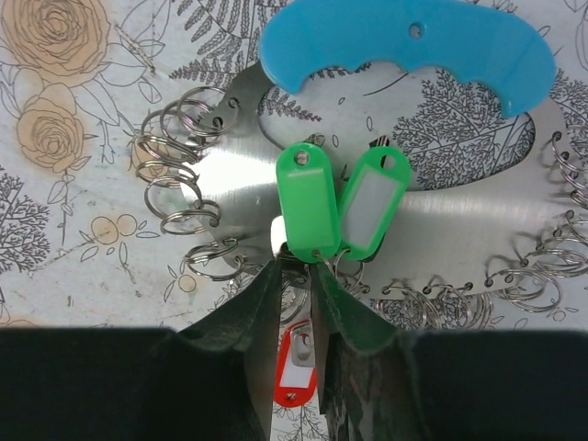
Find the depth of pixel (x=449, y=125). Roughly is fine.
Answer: 0.15 m
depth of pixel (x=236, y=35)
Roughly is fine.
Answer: 0.14 m
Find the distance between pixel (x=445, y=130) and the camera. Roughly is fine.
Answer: 0.15 m
